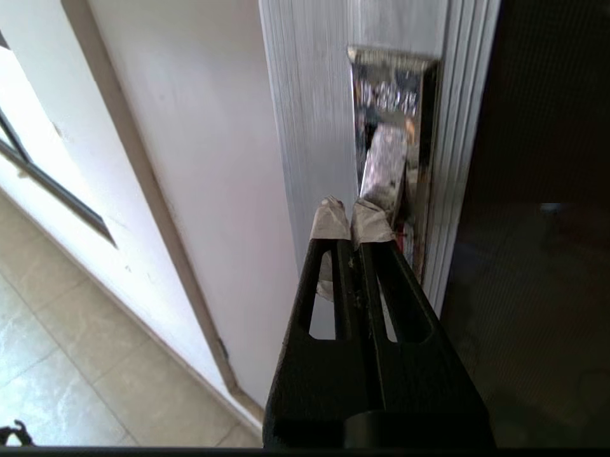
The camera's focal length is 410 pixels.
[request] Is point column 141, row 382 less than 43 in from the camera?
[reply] nope
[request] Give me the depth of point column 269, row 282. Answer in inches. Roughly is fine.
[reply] Depth: 28 in.
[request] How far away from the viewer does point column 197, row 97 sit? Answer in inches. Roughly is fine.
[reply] Depth: 21 in.
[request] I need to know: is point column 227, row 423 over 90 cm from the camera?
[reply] yep
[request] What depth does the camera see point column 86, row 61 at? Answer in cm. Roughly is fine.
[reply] About 66 cm from the camera.
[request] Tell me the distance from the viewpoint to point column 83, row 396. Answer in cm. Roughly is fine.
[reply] Around 169 cm.
